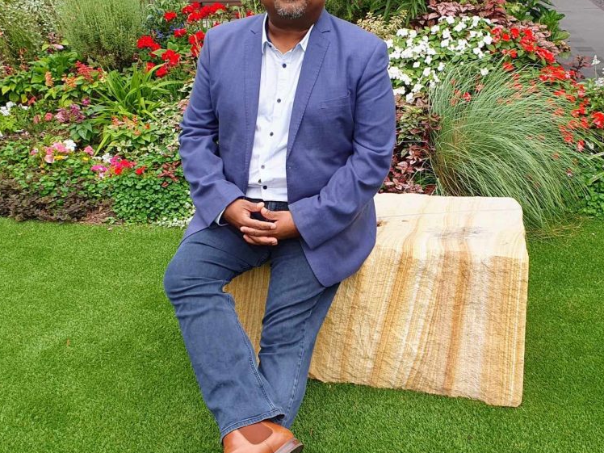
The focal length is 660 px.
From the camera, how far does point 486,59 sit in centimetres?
458

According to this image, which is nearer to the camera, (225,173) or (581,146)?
(225,173)

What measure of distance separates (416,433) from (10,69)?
15.1ft

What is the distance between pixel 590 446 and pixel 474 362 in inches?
19.1

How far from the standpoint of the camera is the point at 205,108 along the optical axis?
2450 millimetres

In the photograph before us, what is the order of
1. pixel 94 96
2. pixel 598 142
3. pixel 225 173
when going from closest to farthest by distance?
pixel 225 173 < pixel 598 142 < pixel 94 96

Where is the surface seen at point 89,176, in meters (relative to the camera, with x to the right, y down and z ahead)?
(-1.44, -0.34, 4.47)

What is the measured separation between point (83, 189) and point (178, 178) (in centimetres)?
65

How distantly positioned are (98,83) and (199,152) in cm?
313

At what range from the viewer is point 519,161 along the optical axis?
3.76m

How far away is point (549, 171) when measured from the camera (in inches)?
151

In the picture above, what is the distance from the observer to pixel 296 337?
2.21 m

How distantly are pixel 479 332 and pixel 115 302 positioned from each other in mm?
1803

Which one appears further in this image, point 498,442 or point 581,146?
point 581,146

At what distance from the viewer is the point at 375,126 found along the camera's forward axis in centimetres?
226

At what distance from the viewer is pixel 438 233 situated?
2608 mm

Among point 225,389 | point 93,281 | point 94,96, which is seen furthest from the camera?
point 94,96

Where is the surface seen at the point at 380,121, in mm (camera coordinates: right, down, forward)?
(273, -364, 2266)

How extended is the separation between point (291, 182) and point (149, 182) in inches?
88.7

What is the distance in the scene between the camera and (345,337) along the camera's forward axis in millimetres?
2607

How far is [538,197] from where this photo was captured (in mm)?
3813

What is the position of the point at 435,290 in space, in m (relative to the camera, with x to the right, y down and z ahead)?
(0.51, 0.24, 2.50)

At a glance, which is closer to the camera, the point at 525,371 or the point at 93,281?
the point at 525,371
